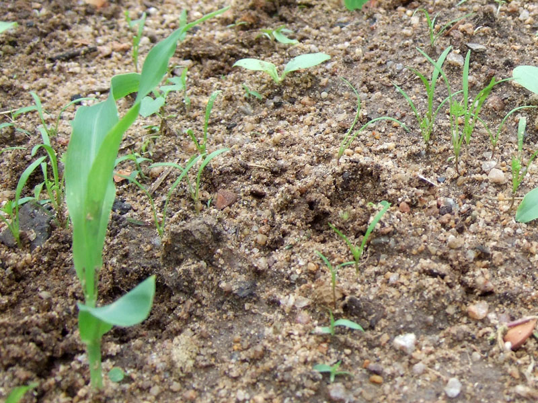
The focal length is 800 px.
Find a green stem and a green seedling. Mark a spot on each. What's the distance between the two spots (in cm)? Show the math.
Green stem: pixel (95, 364), depth ≈ 27.1 cm
Green seedling: pixel (100, 195), depth ≈ 26.5 cm
Offset in the image plane ≈ 5.8 cm
Depth offset = 27.1 - 26.5 = 0.6 cm
Total distance = √(offset in the image plane² + depth offset²) = √(5.8² + 0.6²) = 5.8 cm
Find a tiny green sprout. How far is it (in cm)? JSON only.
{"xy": [288, 66], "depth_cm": 38.1}
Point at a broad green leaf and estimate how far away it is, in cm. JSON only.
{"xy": [126, 305], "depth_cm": 24.5}
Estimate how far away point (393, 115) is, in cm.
36.7
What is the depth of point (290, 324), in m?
0.29
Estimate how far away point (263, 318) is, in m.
0.30
